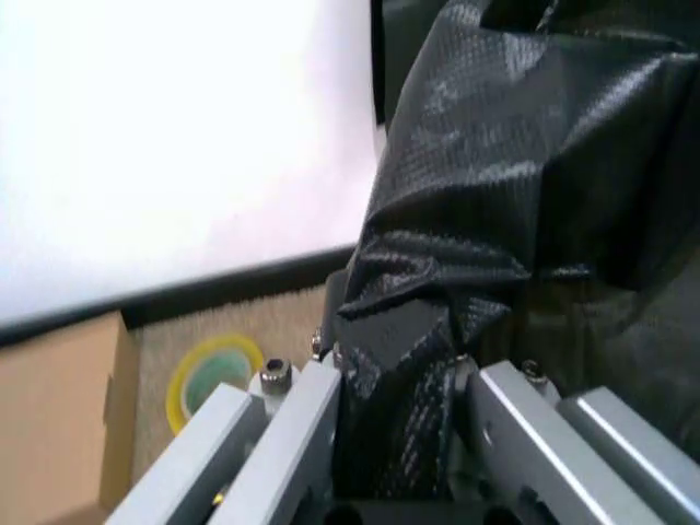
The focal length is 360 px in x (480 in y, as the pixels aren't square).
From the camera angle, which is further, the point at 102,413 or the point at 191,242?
the point at 191,242

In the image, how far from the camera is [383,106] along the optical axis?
412 mm

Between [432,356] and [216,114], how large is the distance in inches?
17.37

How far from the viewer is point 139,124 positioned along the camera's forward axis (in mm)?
438

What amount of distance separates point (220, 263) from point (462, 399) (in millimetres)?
551

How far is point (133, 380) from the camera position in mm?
480

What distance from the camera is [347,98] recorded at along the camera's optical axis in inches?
18.95

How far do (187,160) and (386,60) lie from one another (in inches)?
11.12

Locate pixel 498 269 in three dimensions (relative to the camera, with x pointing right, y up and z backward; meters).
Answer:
(0.042, -0.001, -0.098)

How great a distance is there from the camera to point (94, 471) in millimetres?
377

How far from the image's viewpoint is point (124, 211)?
0.50 m

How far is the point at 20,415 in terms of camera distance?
425mm

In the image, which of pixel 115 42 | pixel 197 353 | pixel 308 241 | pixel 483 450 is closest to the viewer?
pixel 483 450

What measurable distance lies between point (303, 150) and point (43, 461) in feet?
1.36

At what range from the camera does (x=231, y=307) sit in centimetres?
55.1

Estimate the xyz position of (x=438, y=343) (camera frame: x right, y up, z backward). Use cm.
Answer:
(2.3, -1.5, -8.9)

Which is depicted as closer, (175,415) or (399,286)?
(399,286)

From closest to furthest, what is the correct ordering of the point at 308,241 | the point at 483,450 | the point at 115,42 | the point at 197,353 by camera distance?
1. the point at 483,450
2. the point at 115,42
3. the point at 197,353
4. the point at 308,241

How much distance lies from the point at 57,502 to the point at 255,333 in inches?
9.99

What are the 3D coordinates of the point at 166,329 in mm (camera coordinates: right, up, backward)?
(-275, -74, -538)

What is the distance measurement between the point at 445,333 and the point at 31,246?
62.4 centimetres

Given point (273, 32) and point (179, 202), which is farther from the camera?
point (179, 202)

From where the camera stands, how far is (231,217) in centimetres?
54.0
